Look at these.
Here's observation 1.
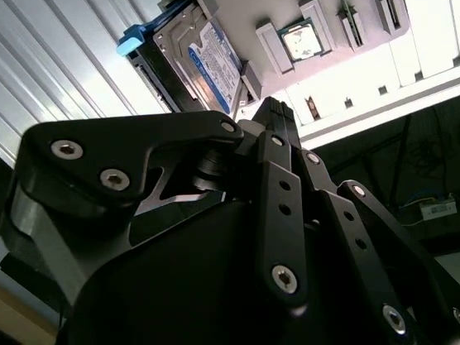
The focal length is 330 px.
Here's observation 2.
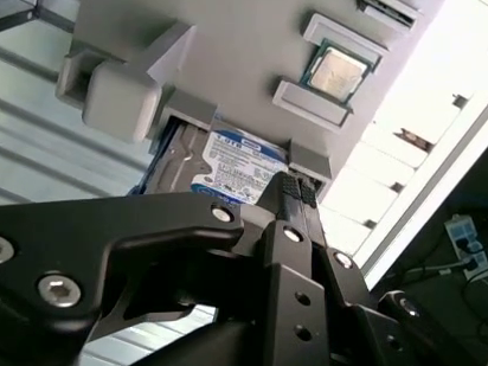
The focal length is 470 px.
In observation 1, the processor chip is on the right.
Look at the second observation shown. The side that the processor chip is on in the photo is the right.
